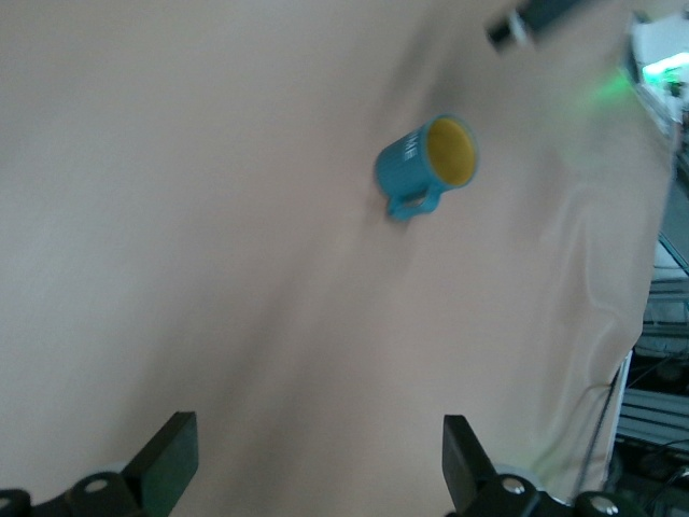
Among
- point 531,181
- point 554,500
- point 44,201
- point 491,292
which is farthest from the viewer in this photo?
point 531,181

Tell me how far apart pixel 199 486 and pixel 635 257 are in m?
0.860

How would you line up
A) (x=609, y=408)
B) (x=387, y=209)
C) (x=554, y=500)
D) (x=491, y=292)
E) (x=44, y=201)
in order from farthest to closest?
(x=609, y=408), (x=491, y=292), (x=387, y=209), (x=44, y=201), (x=554, y=500)

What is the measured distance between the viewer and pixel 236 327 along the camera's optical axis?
411 millimetres

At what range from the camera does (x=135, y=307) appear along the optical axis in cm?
36.8

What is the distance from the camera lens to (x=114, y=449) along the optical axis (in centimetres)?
35.1

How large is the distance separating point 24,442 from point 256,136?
334 millimetres

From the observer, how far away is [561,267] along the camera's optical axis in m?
0.692

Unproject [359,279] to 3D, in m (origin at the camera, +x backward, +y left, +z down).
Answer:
(-0.489, -0.013, 0.019)

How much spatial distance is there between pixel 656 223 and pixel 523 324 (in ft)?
1.597

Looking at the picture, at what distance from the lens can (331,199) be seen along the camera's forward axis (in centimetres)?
47.8

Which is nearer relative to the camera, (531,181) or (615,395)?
(531,181)

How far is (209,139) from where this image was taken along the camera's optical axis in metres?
0.412

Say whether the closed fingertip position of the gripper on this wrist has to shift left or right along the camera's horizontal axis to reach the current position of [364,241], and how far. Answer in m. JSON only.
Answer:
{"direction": "right", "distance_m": 0.030}

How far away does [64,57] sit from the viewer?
35.4 cm

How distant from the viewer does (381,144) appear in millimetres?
522

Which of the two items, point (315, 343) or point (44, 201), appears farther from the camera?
point (315, 343)

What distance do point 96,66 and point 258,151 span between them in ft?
0.520

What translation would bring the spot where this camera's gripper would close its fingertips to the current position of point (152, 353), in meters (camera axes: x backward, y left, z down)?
(-0.208, 0.165, 0.019)

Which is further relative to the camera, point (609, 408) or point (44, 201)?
point (609, 408)

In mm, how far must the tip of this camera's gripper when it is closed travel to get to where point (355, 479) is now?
353

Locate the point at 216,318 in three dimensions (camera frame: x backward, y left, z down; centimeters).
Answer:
(-40.3, 12.6, 5.3)

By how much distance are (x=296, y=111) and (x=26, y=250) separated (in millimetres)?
288

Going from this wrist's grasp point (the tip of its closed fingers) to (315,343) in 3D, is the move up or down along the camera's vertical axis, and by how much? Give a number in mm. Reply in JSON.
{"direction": "down", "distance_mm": 25}

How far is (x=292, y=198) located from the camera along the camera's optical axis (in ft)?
1.486

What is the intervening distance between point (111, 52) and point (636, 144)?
3.115 feet

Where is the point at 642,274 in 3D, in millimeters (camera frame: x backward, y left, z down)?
(-828, -590, 22)
